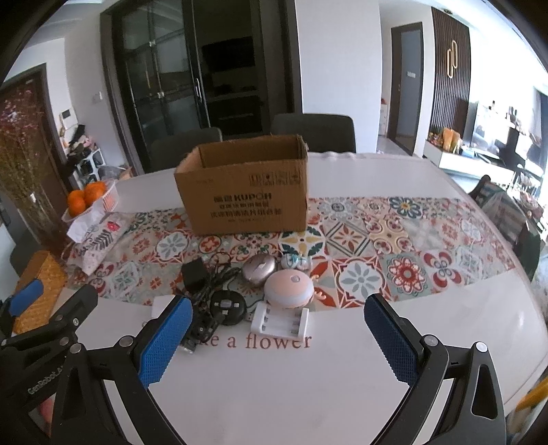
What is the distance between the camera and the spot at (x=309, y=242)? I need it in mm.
393 mm.
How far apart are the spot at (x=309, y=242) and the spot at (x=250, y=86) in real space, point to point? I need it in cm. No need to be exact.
337 cm.
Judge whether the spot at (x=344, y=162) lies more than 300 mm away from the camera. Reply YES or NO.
YES.
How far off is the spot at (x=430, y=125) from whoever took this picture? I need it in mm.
1847 mm.
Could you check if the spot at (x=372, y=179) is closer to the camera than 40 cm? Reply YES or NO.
NO.
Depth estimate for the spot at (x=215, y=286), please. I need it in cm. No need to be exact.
32 cm.
